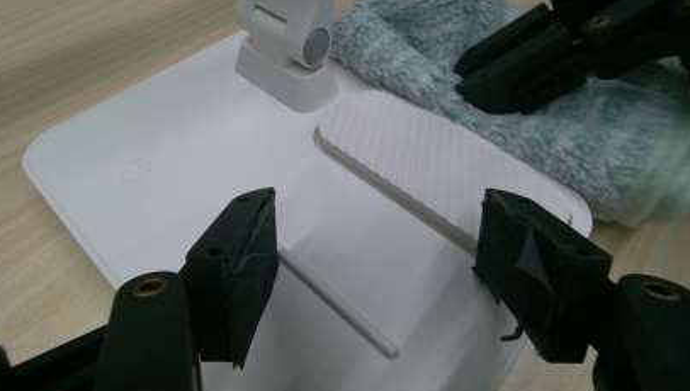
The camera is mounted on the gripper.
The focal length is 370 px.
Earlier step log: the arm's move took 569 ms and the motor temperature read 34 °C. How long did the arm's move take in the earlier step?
569 ms

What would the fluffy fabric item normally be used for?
It is normally used for wiping or drying things.

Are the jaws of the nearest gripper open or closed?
They are open.

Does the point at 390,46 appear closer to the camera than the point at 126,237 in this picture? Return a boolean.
false

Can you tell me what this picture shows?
Black gripper fingers are over a flat white device with a ribbed raised pad and a hinged part, on a wood-grain surface beside a fluffy bluish cloth, with another black gripper-like part at the top right.

